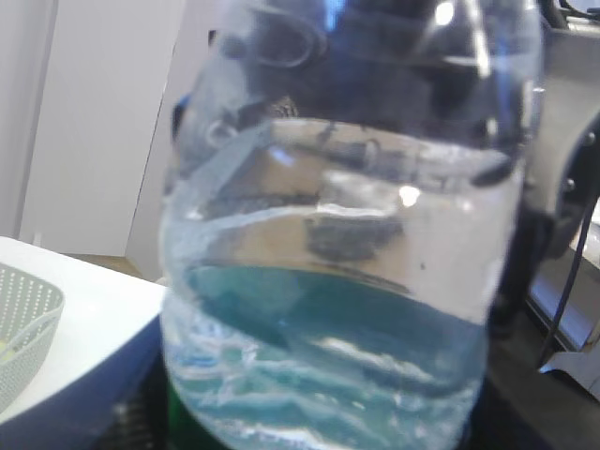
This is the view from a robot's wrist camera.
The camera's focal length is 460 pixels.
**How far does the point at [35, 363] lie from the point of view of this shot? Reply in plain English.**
Roughly 43.9 cm.

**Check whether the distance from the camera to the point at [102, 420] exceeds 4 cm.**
yes

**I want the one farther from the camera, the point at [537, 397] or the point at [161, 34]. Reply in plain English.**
I think the point at [161, 34].

